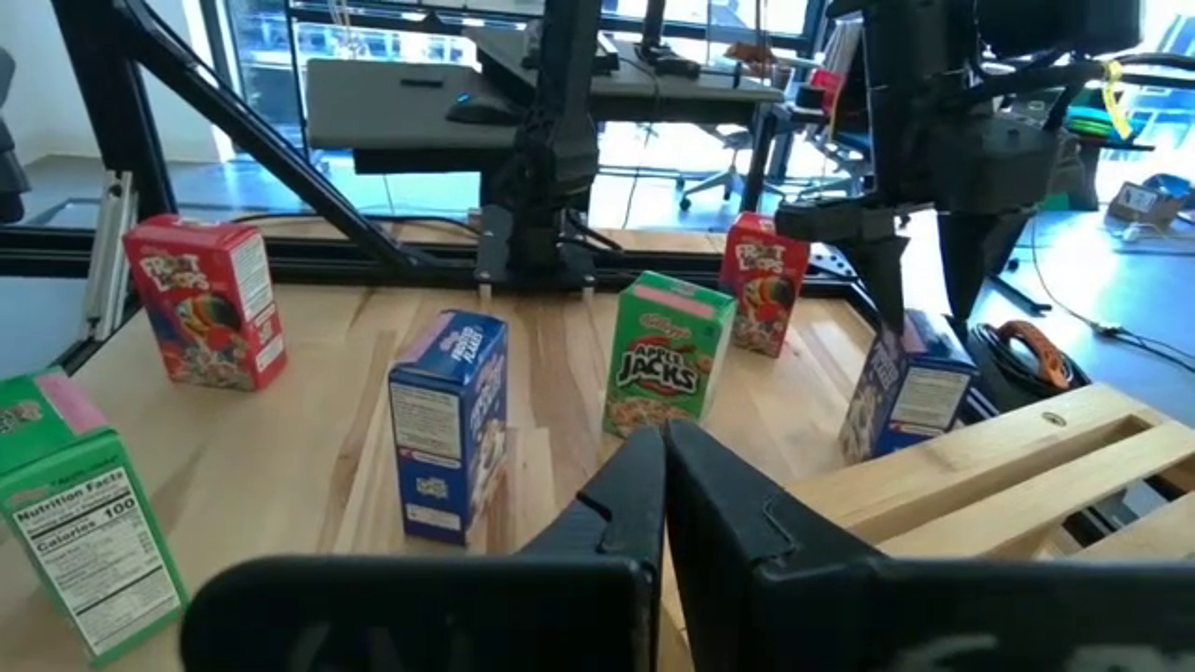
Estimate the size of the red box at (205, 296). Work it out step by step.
True size: about 12.5 cm
Edges: (189, 220), (224, 386)
Size in the image = sqrt((224 - 189)^2 + (386 - 220)^2) = 170 px
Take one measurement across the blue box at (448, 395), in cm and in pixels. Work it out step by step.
True size: about 13.6 cm
Edges: (448, 312), (448, 542)
Size in the image = 542 - 312 = 230 px
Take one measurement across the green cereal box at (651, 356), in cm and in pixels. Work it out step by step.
True size: about 7.6 cm
Edges: (612, 349), (719, 368)
Size in the image = sqrt((719 - 612)^2 + (368 - 349)^2) = 109 px
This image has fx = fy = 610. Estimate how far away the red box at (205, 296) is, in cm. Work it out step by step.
Distance = focal length * true size / size in the image = 610 * 12.5 / 170 = 44.9 cm
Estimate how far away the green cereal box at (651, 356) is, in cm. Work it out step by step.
Distance = focal length * true size / size in the image = 610 * 7.6 / 109 = 42.5 cm
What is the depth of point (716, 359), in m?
0.40
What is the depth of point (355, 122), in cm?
89.8
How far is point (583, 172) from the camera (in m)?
0.58
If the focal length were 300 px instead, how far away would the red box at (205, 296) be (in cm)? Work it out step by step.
Distance = focal length * true size / size in the image = 300 * 12.5 / 170 = 22.1 cm
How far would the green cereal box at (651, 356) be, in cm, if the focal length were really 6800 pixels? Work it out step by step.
Distance = focal length * true size / size in the image = 6800 * 7.6 / 109 = 474.1 cm
